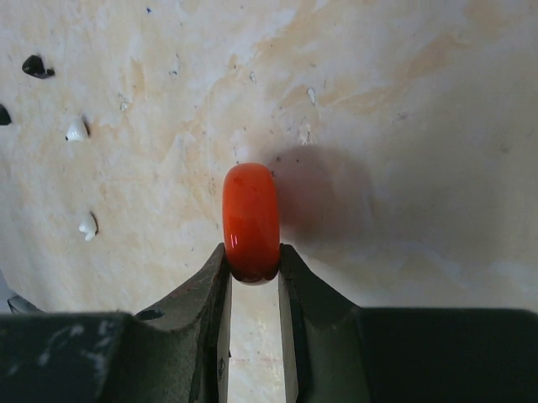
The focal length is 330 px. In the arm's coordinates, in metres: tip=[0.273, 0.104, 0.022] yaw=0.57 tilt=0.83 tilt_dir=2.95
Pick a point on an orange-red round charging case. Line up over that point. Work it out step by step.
Orange-red round charging case: at (250, 220)
Spot straight below the gripper: (278, 238)
Error right in the picture ≈ 0.013 m, ignoring height (the point only appears left of the landing spot because of the viewpoint)
Error up in the picture ≈ 0.025 m
Picture right, in the arm's axes = (cos(yaw), sin(yaw)) = (cos(0.57), sin(0.57)) = (0.842, 0.540)
Picture up, in the arm's axes = (-sin(yaw), cos(yaw)) = (-0.540, 0.842)
Move = error right × picture right + error up × picture up = 0.013 × (0.842, 0.540) + 0.025 × (-0.540, 0.842) = (-0.003, 0.028) m
New position = tip + move = (0.273, 0.104) + (-0.003, 0.028) = (0.270, 0.132) m
Length of the move = √((-0.003)² + 0.028²) = 0.028 m
Lined up to begin with (within 0.02 m)? 0.028 ≥ 0.02, so no
